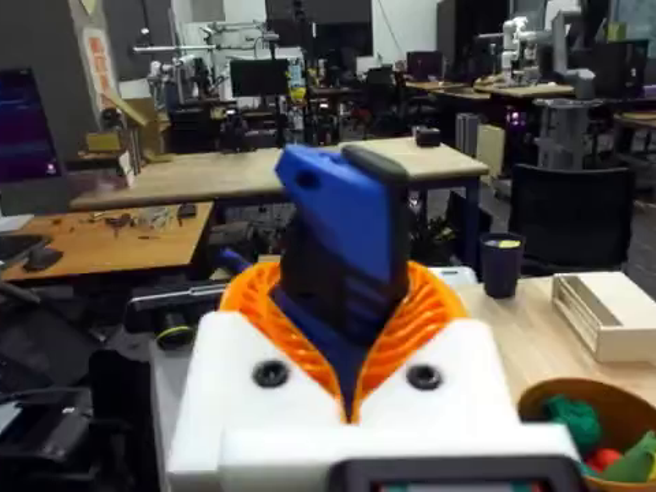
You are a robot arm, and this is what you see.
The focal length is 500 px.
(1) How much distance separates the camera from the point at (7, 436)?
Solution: 36.9 cm
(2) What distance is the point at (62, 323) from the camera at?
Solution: 94.2 cm
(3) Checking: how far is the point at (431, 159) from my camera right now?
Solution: 263.9 cm
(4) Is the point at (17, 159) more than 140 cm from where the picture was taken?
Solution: yep
